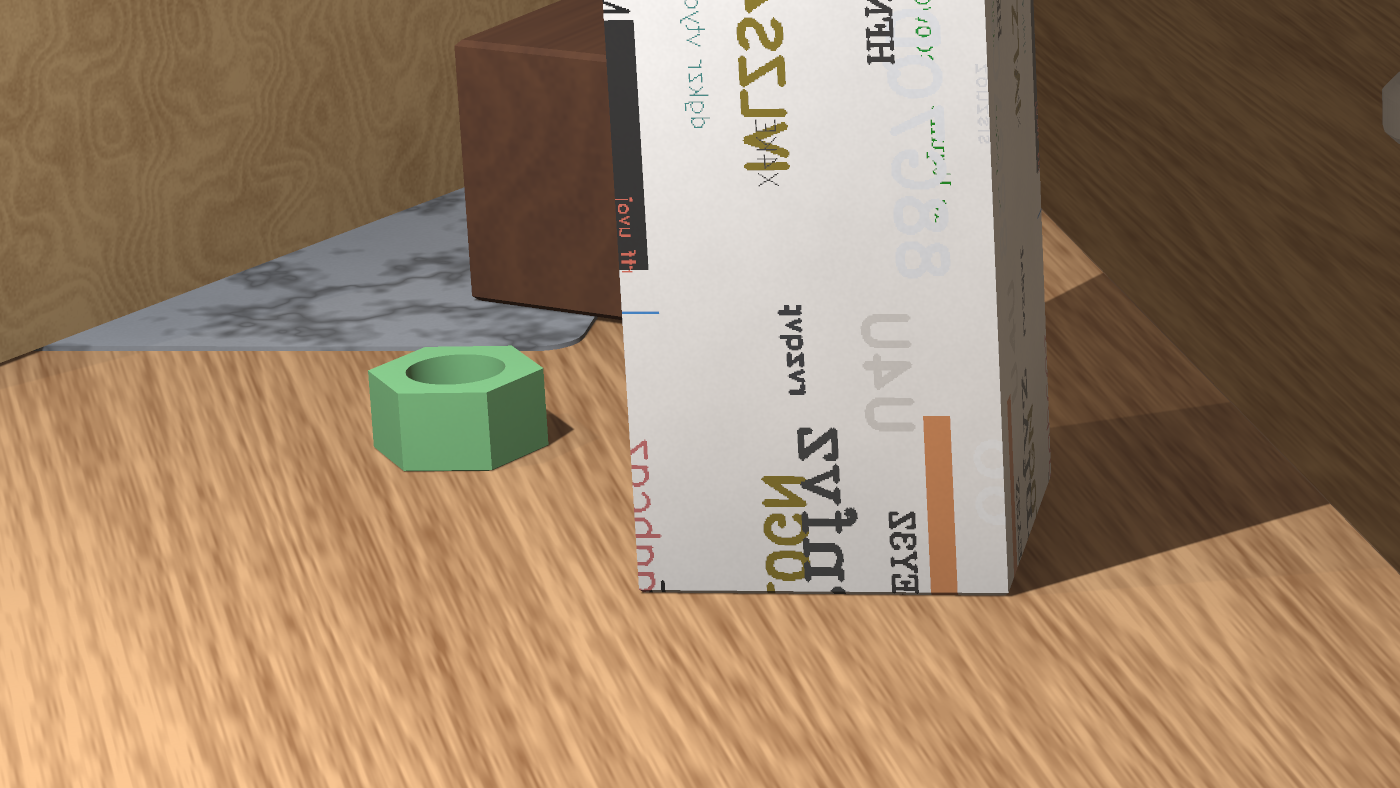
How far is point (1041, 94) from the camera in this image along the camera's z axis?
447.4 cm

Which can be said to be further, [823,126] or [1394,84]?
[1394,84]

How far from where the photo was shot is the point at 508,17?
4.375 ft

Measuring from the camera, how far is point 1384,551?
11.053 feet

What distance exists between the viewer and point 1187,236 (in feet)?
13.303

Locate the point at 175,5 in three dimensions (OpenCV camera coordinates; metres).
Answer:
(-0.119, -0.088, 1.239)

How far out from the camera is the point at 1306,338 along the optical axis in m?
3.797

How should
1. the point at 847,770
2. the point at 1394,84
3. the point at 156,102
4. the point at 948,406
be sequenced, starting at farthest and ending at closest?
the point at 1394,84
the point at 156,102
the point at 948,406
the point at 847,770

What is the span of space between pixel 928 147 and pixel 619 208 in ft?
0.197

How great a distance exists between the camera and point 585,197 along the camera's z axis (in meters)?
1.209

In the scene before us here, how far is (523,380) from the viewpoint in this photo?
1126 mm

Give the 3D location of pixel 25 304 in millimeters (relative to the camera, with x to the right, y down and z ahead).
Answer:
(-150, -20, 1214)

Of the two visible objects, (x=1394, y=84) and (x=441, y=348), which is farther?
(x=1394, y=84)

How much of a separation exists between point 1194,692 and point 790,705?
0.238ft

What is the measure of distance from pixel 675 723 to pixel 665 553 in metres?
0.069

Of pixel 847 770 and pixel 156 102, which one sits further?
pixel 156 102

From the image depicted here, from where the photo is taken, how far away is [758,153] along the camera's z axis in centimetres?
101.4

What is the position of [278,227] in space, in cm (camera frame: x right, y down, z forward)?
(-9.9, -3.9, 127.8)

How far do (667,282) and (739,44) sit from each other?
0.049 m

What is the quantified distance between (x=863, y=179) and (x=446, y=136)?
0.323m

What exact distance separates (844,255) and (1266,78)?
350.2 cm

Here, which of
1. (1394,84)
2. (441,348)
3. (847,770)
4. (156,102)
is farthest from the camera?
(1394,84)

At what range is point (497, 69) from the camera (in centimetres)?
121.3
